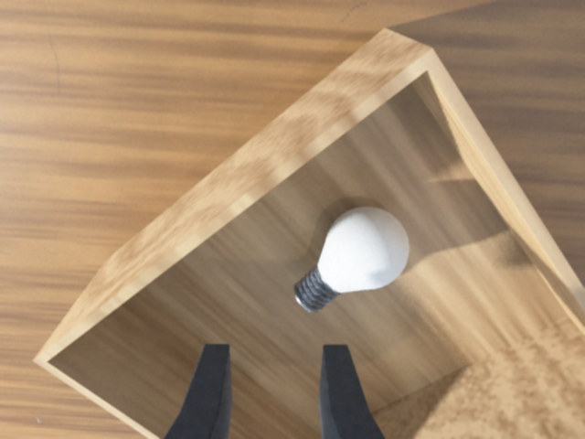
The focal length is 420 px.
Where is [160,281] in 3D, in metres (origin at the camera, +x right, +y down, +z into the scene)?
(-0.047, 0.022, 0.151)

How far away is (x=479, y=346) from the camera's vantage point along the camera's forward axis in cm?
16.2

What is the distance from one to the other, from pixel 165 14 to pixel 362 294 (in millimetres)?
108

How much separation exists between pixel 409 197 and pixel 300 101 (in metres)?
0.046

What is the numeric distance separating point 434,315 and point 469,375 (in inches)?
1.20

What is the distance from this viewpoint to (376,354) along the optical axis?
16.6cm

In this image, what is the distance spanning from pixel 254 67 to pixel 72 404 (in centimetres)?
16.7

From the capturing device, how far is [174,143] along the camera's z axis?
130 mm

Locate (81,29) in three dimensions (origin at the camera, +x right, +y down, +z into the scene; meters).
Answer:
(-0.058, -0.052, 0.116)

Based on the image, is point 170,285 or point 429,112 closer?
point 429,112

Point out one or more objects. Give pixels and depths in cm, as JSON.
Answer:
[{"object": "tray", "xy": [405, 337], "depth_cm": 16.1}, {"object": "bulb", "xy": [356, 257], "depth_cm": 11.7}]

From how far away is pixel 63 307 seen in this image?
16.2 centimetres

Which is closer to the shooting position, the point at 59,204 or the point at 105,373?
the point at 105,373

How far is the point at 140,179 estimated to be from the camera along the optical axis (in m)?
0.136

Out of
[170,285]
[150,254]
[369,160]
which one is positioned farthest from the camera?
[170,285]

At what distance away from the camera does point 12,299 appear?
0.161 m

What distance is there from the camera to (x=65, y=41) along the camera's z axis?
4.61 inches

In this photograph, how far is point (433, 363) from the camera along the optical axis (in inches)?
6.59
